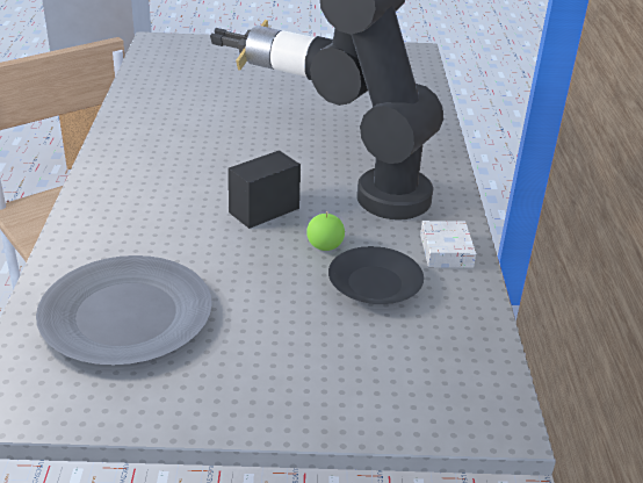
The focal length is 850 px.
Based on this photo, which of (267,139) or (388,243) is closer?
(388,243)

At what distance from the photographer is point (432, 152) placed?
1.646 m

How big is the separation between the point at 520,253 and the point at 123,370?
1.769 metres

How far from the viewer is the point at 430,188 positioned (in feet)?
4.814

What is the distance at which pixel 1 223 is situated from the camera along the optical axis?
7.313 ft

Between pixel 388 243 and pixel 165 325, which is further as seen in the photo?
pixel 388 243

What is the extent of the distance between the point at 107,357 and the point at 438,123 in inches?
25.86

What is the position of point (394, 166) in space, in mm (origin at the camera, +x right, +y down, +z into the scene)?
(120, -124, 1416)

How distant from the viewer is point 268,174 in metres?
1.378

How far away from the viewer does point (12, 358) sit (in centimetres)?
113.2

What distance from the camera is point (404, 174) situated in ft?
4.675

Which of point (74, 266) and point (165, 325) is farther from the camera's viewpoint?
point (74, 266)

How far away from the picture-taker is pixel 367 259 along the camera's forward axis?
133.2 centimetres

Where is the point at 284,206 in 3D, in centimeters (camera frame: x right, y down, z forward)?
(-6.1, -6.0, 143.5)

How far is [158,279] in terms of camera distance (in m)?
1.272

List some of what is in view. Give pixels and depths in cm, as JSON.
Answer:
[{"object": "plate", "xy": [123, 310], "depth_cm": 121.6}, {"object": "box", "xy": [264, 188], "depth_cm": 138.3}]

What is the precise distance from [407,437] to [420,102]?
57.5cm

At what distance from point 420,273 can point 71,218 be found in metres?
0.582
